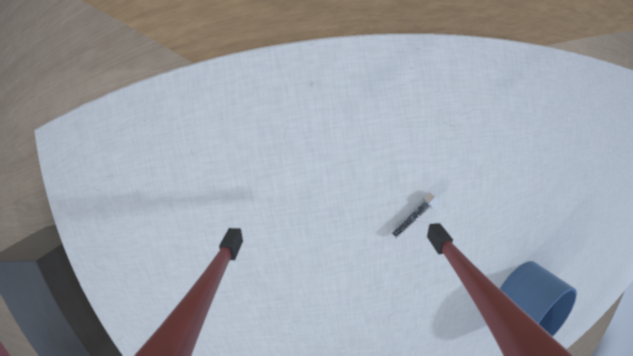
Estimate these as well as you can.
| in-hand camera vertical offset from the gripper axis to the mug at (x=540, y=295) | Down 11.2 centimeters |
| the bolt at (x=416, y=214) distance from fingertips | 10.2 centimeters |
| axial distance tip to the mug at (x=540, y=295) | 2.4 centimeters |
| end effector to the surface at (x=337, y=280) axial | 6.3 centimeters |
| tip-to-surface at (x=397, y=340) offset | Right 7.9 centimeters, down 18.1 centimeters, forward 5.6 centimeters |
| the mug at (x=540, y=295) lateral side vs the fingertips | Right |
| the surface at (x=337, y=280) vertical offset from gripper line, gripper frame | Down 8.7 centimeters |
